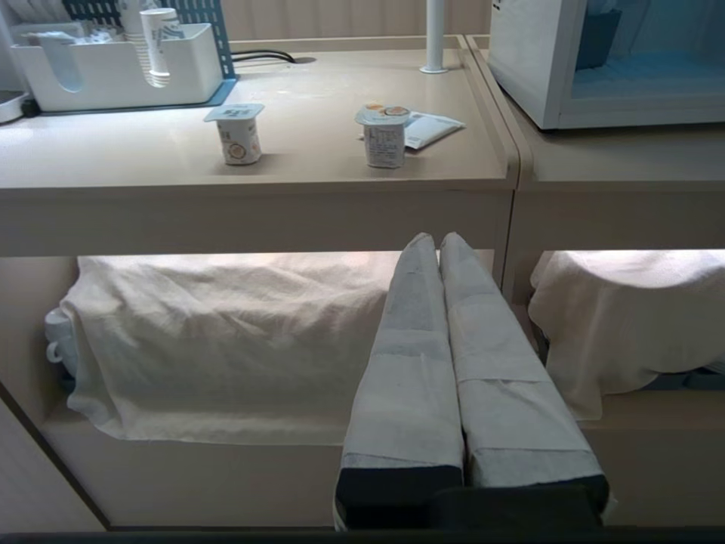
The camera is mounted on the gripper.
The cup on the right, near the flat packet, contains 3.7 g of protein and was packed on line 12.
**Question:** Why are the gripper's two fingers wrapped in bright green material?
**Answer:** They're wrapped in whitish material, not green.

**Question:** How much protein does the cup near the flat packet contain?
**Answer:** The cup near the flat packet contains 3.7 g of protein.

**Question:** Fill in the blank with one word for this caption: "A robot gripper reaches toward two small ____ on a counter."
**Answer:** Cups

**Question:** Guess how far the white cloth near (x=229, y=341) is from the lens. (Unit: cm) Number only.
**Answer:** 90.1

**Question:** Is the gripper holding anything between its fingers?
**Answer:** No, it's holding nothing.

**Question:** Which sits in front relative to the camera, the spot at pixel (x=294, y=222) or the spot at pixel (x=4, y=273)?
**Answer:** spot at pixel (x=294, y=222)

